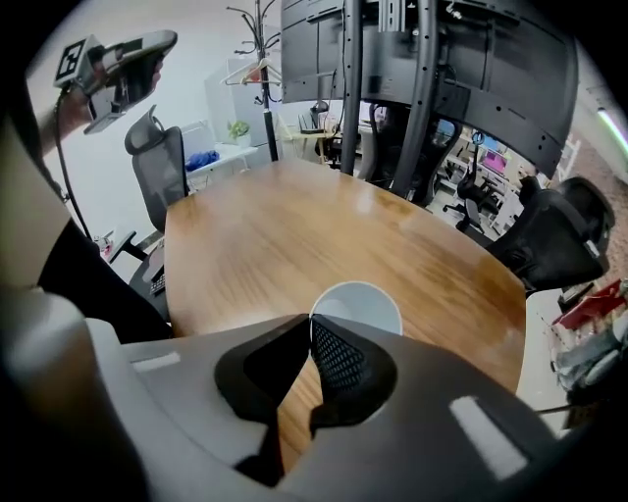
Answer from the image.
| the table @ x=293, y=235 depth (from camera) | 28.3 centimetres. |
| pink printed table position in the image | Not found. |
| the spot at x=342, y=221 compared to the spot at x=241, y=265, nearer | The spot at x=241, y=265. |
